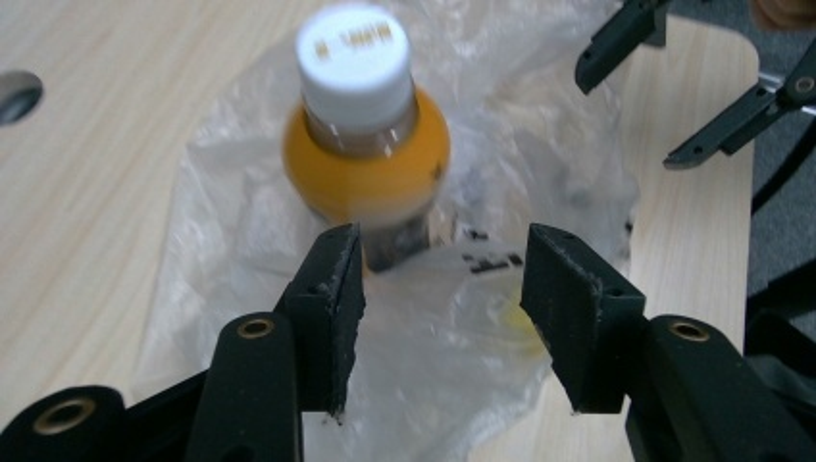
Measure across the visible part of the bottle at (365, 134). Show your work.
Actual span ≈ 5.5 cm
Edge pixels: (285, 170), (433, 104)
Span in pixels = sqrt((433 - 285)^2 + (170 - 104)^2) = 162 px
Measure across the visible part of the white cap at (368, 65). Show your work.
Actual span ≈ 2.8 cm
Edge pixels: (300, 72), (409, 62)
Span in pixels = sqrt((409 - 300)^2 + (72 - 62)^2) = 109 px
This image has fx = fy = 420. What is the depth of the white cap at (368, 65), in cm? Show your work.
Depth = focal length * actual span / span in pixels = 420 * 2.8 / 109 = 10.8 cm
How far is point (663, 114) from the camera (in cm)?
30.3
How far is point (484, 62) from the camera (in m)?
0.279
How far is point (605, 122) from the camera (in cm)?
28.9
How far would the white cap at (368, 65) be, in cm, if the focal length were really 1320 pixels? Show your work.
Depth = focal length * actual span / span in pixels = 1320 * 2.8 / 109 = 33.9 cm
